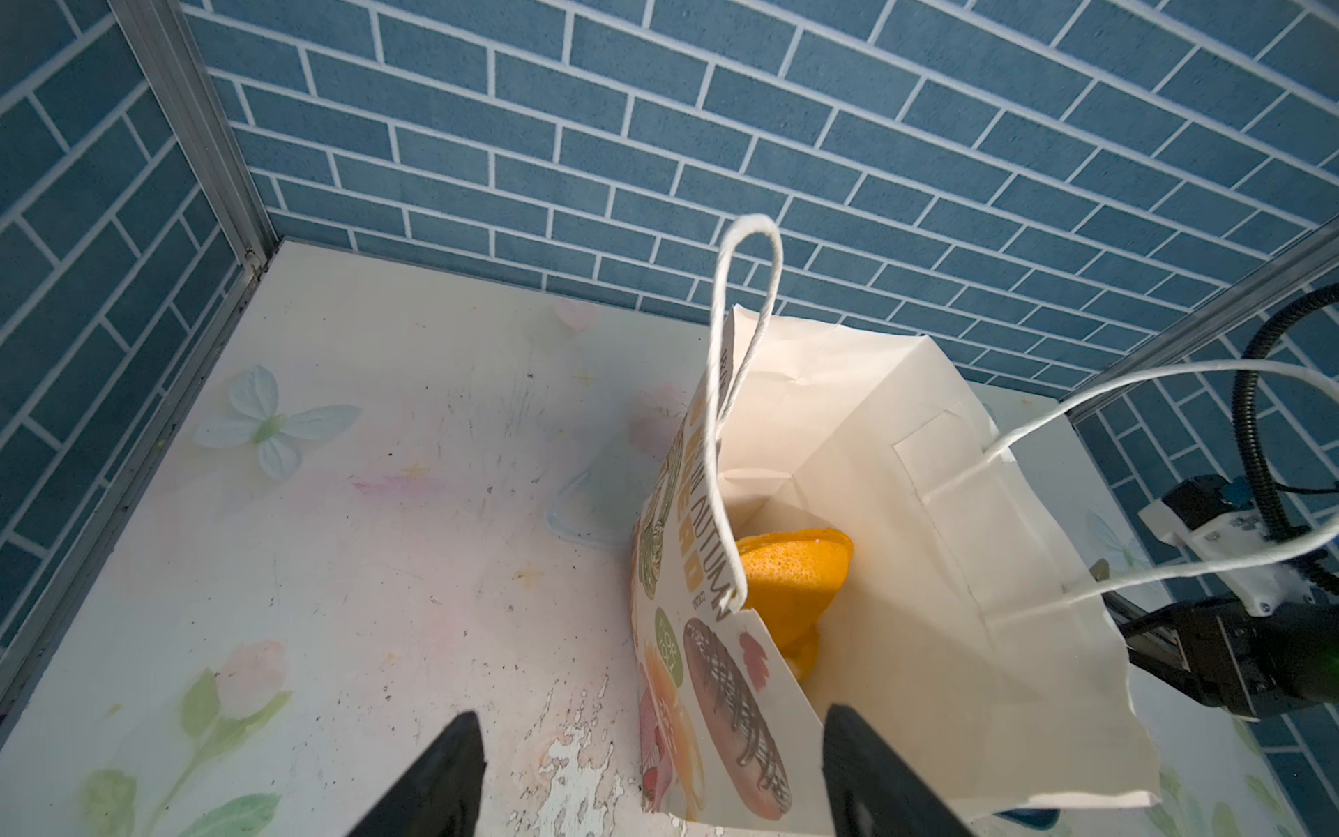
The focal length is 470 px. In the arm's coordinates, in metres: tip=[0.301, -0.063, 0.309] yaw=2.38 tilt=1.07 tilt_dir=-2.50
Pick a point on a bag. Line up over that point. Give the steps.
Bag: pixel (853, 425)
Where the gripper would land: (525, 776)
Gap right in the image ≈ 0.156 m
Gap up in the image ≈ 0.161 m
Image right, in the arm's axes = (cos(yaw), sin(yaw)) = (cos(2.38), sin(2.38)) = (-0.724, 0.690)
Image up, in the arm's axes = (-sin(yaw), cos(yaw)) = (-0.690, -0.724)
Move = gap right × image right + gap up × image up = 0.156 × (-0.724, 0.690) + 0.161 × (-0.690, -0.724) = (-0.224, -0.009) m
New position = tip + move = (0.301, -0.063) + (-0.224, -0.009) = (0.077, -0.072) m
Length of the move = √((-0.224)² + (-0.009)²) = 0.224 m
Lined up already (within 0.02 m)? 0.224 ≥ 0.02, so no
